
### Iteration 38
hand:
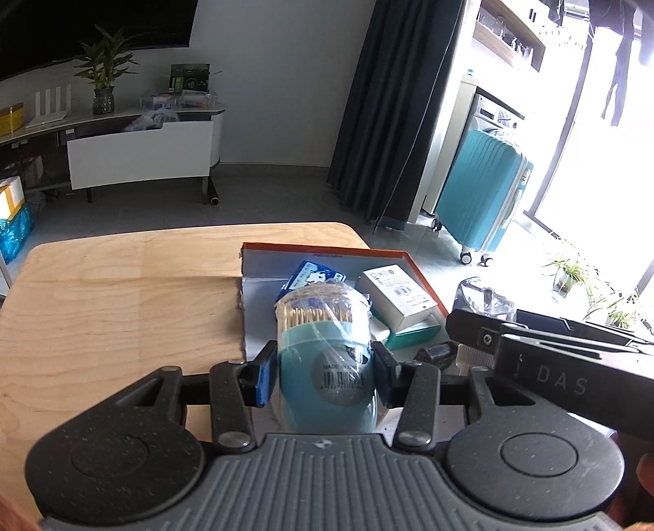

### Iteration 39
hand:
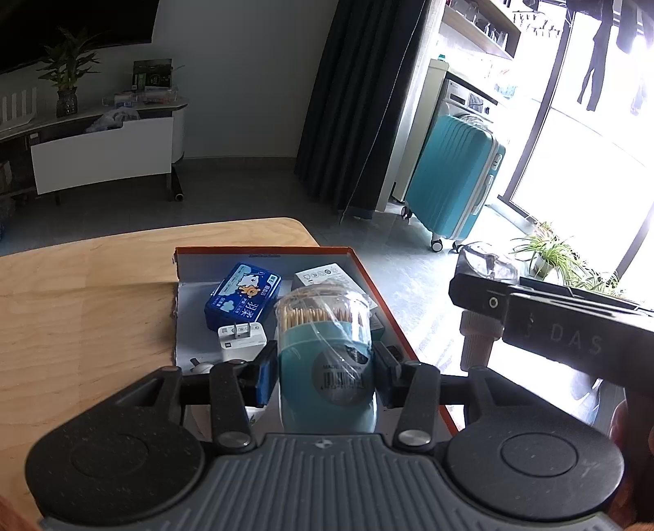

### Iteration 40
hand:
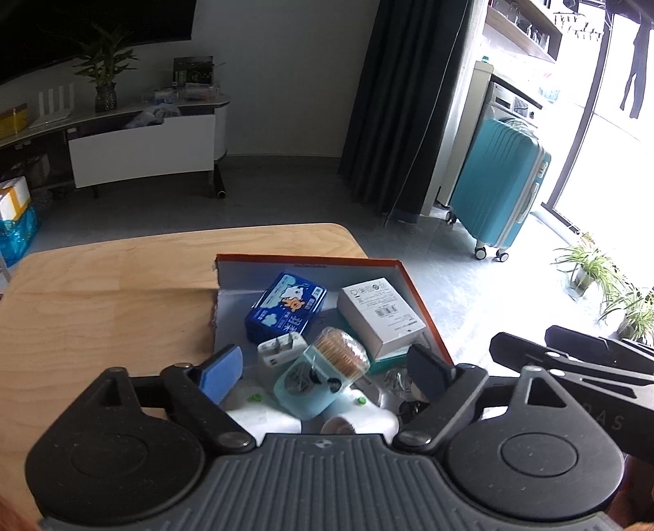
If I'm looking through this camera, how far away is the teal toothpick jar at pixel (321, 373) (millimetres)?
213 millimeters
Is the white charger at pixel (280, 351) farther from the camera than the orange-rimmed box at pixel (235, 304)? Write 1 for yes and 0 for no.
0
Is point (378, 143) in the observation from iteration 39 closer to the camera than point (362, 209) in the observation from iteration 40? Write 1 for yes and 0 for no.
1
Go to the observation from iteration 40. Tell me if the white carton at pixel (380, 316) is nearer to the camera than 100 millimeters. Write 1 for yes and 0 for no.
0
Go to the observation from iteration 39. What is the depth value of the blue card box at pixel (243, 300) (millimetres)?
306 millimeters
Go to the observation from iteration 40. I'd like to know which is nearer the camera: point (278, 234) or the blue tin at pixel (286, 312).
the blue tin at pixel (286, 312)
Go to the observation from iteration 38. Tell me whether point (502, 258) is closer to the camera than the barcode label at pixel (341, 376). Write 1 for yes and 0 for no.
0
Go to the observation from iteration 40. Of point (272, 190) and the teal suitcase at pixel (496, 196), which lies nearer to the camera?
the teal suitcase at pixel (496, 196)
